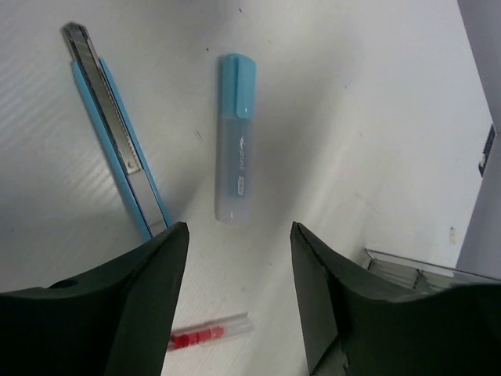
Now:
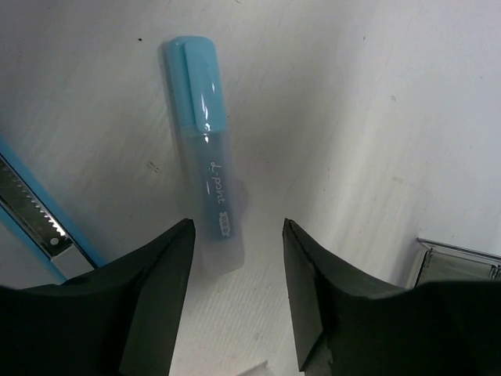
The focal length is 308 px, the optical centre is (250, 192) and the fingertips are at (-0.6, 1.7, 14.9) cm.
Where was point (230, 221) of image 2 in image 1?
[245, 185]
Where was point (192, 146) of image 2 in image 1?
[229, 125]
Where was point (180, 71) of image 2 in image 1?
[231, 75]
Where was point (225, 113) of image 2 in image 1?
[254, 109]
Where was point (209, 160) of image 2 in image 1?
[239, 137]
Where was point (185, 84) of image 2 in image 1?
[233, 84]
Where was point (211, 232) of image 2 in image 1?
[230, 189]
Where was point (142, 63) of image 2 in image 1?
[205, 64]
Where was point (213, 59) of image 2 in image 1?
[253, 73]
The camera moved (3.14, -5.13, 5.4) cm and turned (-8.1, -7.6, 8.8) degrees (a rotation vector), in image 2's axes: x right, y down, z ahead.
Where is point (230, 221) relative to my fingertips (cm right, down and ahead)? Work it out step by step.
Same point in image 1: (245, 185)
Lens distortion: small
Without the rotation = (245, 185) rotated by (8.1, 7.6, -8.8) degrees = (282, 139)
Shift in y = 139 - 221 = -82 px
Pixels from centre = 139 - 192 = -53 px
Depth = (focal length · move down - pixels from centre · move ahead) / shift = (308 · (-5.13) - (-53) · 5.4) / (-82) = (-1580.04 - (-286.2)) / (-82) = -1293.84 / (-82) = 15.8 cm
Right of the camera = (x - centre x) · depth / focal length = (230 - 250) · 15.8 / 308 = -1.0 cm
Down from the camera = (y - centre y) · depth / focal length = (221 - 192) · 15.8 / 308 = 1.5 cm
From the fingertips = (right, down, depth) - fingertips = (-1.0, 1.5, 15.8) - (-0.6, 1.7, 14.9) = (-0.4, -0.2, 0.9) cm
Is that point where the fingertips would close? maybe
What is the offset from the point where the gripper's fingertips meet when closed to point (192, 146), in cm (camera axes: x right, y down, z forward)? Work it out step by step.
Same point in image 1: (229, 125)
Lens distortion: small
Without the rotation = (229, 125) rotated by (8.1, 7.6, -8.8) degrees = (256, 79)
Shift in y = 79 - 146 = -67 px
Pixels from centre = 79 - 192 = -113 px
Depth = (focal length · move down - pixels from centre · move ahead) / shift = (308 · (-5.13) - (-113) · 5.4) / (-67) = (-1580.04 - (-610.2)) / (-67) = -969.84 / (-67) = 14.5 cm
Right of the camera = (x - centre x) · depth / focal length = (192 - 250) · 14.5 / 308 = -2.7 cm
Down from the camera = (y - centre y) · depth / focal length = (146 - 192) · 14.5 / 308 = -2.2 cm
From the fingertips = (right, down, depth) - fingertips = (-2.7, -2.2, 14.5) - (-0.6, 1.7, 14.9) = (-2.1, -3.9, -0.4) cm
Is that point where the fingertips would close? no
